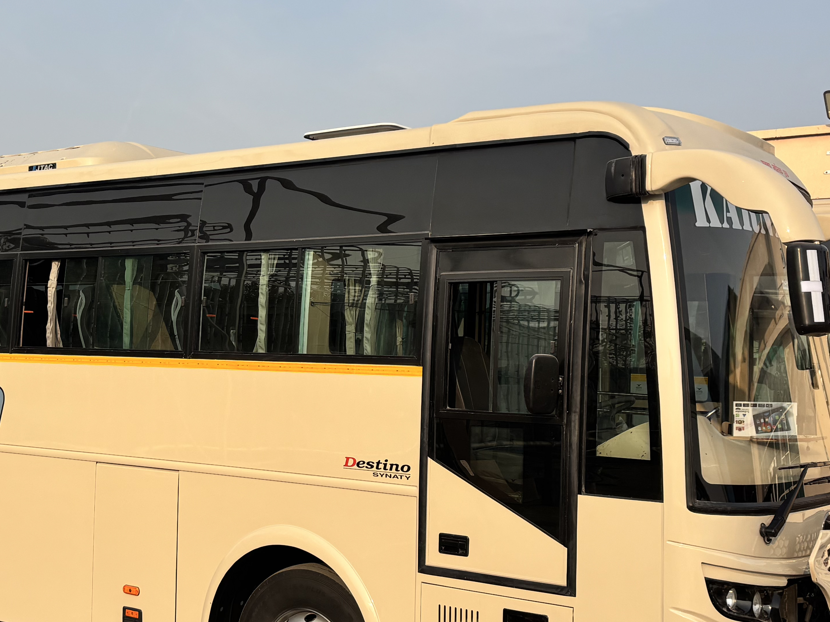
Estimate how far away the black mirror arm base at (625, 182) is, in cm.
554.3
